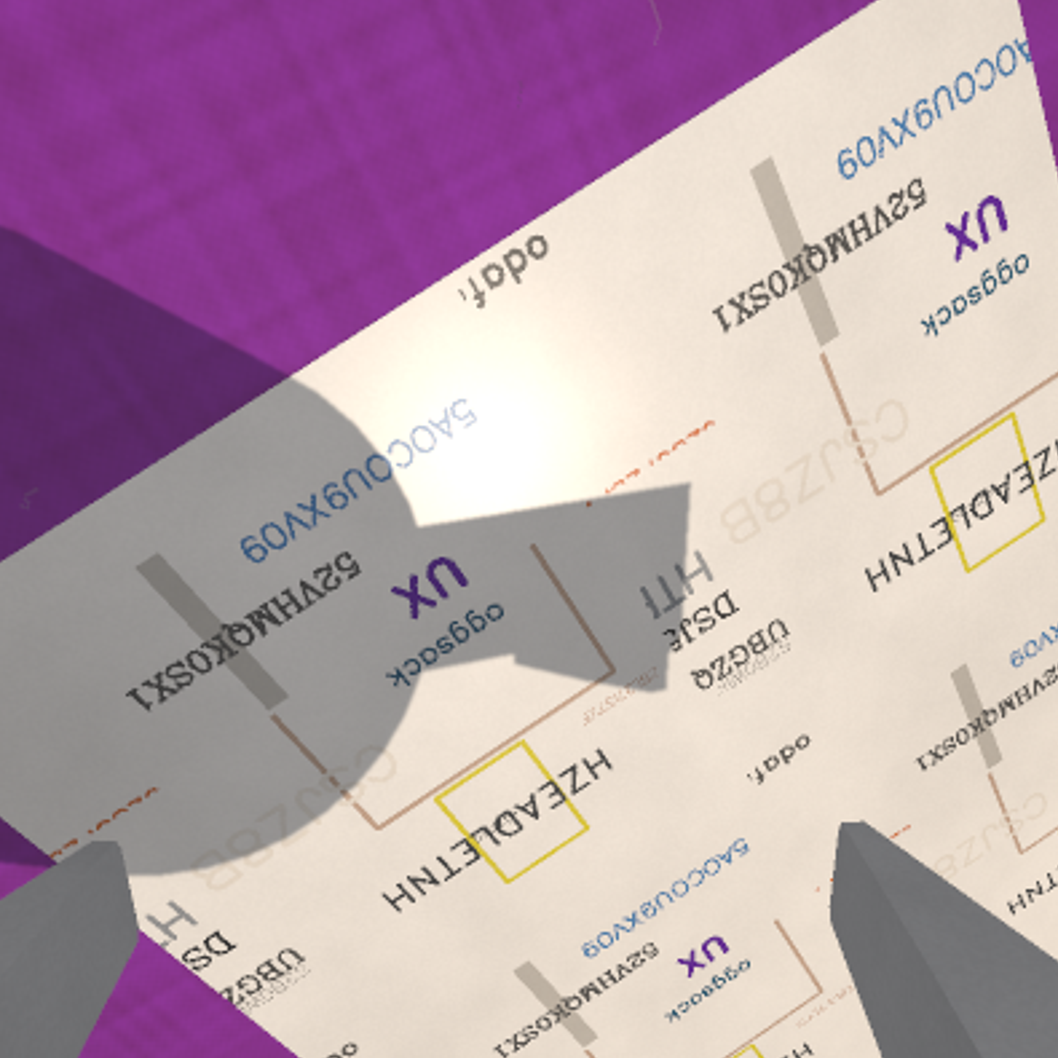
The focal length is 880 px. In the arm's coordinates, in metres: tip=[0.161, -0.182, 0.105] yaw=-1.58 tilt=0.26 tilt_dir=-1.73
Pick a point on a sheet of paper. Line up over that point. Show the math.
Sheet of paper: at (636, 630)
Spot straight below the gripper: (444, 734)
Error right in the image ≈ 0.037 m
Error up in the image ≈ 0.015 m
Image right, in the arm's axes = (cos(yaw), sin(yaw)) = (cos(-1.58), sin(-1.58)) = (-0.009, -1.000)
Image up, in the arm's axes = (-sin(yaw), cos(yaw)) = (1.000, -0.009)
Move = error right * image right + error up * image up = 0.037 * (-0.009, -1.000) + 0.015 * (1.000, -0.009) = (0.015, -0.037) m
New position = tip + move = (0.161, -0.182) + (0.015, -0.037) = (0.176, -0.219) m
Length of the move = sqrt(0.015^2 + (-0.037)^2) = 0.040 m
Lined up to begin with (within 0.02 m)? 0.040 >= 0.02, so no
